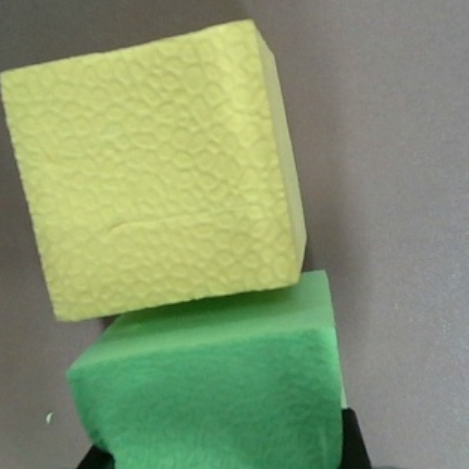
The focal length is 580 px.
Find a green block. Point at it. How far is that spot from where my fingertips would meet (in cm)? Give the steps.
Where the fingertips would meet: pixel (234, 433), depth ≈ 16.4 cm
Green block: pixel (211, 396), depth ≈ 13.3 cm
Ahead = object depth - fingertip depth = 13.3 - 16.4 = -3.1 cm
Right of the fingertips ≈ -0.3 cm
Down from the fingertips ≈ -2.0 cm
Total distance = sqrt(ahead^2 + right^2 + down^2) = sqrt((-3.1)^2 + (-0.3)^2 + (-2.0)^2) = 3.7 cm
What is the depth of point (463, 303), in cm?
18.9
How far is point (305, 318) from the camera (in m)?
0.138
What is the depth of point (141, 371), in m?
0.133
